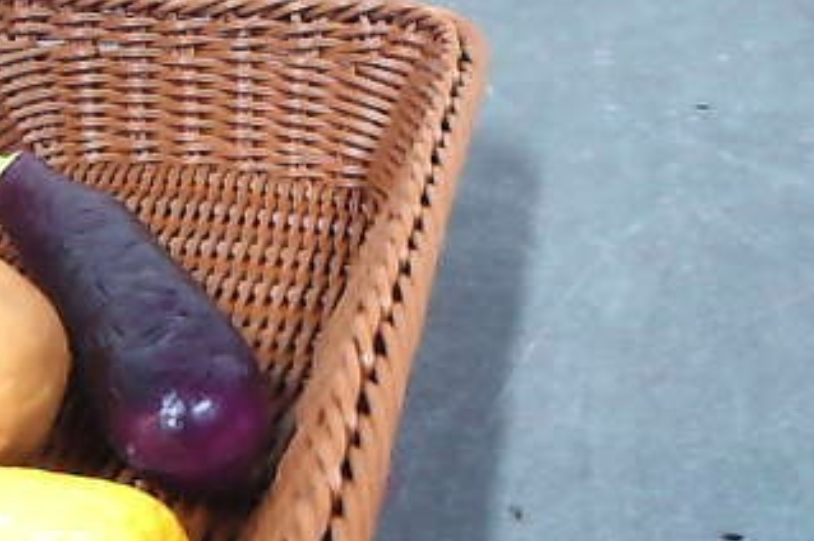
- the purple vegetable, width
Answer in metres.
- 0.032 metres
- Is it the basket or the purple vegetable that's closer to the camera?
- the purple vegetable
